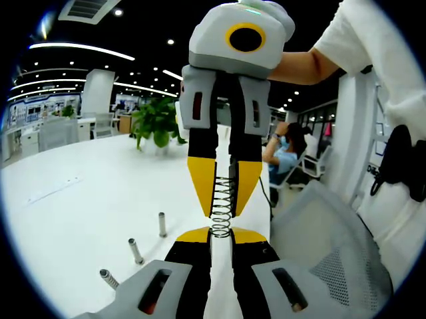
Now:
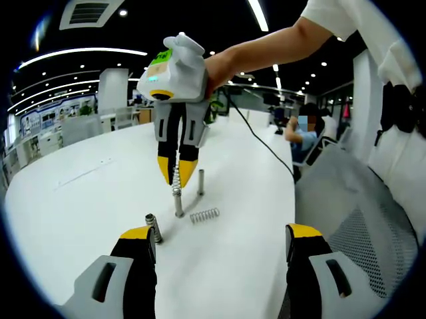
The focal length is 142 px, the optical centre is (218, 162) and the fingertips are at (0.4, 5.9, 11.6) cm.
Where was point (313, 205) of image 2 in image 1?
[289, 245]
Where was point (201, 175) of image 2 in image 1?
[162, 218]
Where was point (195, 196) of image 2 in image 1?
[158, 239]
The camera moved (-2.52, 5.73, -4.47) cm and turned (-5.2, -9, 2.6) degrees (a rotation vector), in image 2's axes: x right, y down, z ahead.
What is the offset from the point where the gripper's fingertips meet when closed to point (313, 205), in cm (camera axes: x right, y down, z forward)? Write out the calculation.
Same point in image 1: (289, 245)
Lens distortion: too large to triangulate
Depth by eye ≈ 26.4 cm
Right of the camera ≈ 21.9 cm
Down from the camera ≈ 10.2 cm
From the fingertips = (right, down, depth) - fingertips = (21.9, 10.2, 26.4) - (0.4, 5.9, 11.6) = (21.5, 4.3, 14.8) cm
Between the fingers? no
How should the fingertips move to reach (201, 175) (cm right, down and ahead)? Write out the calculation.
Same point in image 1: (162, 218)
Lens distortion: too large to triangulate
Depth by eye ≈ 29.3 cm
Right of the camera = (x - centre x) × depth / focal length = (201 - 218) × 29.3 / 142 = -3.5 cm
Down from the camera = (y - centre y) × depth / focal length = (175 - 162) × 29.3 / 142 = 2.7 cm
From the fingertips = (right, down, depth) - fingertips = (-3.5, 2.7, 29.3) - (0.4, 5.9, 11.6) = (-3.9, -3.2, 17.7) cm
Between the fingers? no
